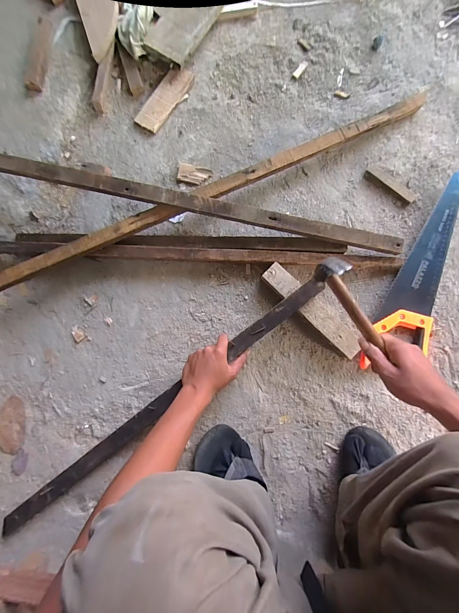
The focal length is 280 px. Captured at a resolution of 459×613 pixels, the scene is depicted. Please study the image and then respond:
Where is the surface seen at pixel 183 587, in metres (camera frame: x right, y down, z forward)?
(-0.025, 0.152, 0.150)

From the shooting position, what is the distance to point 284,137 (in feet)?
2.118

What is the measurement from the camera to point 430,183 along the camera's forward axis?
1.964ft

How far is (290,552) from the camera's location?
525 mm

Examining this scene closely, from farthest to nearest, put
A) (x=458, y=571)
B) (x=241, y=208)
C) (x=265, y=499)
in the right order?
(x=241, y=208)
(x=265, y=499)
(x=458, y=571)

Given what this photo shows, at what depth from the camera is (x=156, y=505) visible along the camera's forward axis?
18.8 centimetres

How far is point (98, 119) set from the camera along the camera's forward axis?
683mm

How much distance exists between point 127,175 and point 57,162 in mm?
174

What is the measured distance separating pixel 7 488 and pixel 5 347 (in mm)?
295

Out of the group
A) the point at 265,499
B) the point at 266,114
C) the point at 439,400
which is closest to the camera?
the point at 439,400

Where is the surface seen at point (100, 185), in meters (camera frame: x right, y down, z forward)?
(-0.258, -0.242, 0.553)

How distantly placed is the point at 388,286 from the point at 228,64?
25.63 inches

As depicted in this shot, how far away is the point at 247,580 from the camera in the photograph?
189 mm

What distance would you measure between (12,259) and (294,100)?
0.766 metres

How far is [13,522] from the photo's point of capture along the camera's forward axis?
0.552 meters

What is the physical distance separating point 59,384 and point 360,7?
1112mm

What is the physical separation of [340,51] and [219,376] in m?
0.803

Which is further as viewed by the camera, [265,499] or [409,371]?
[265,499]

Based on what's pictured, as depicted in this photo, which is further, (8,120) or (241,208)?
(8,120)

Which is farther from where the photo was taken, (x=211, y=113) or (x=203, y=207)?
(x=211, y=113)

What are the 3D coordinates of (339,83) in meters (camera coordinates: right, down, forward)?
(0.262, -0.529, 0.659)

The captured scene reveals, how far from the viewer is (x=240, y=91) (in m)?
0.671

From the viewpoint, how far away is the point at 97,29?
646 millimetres
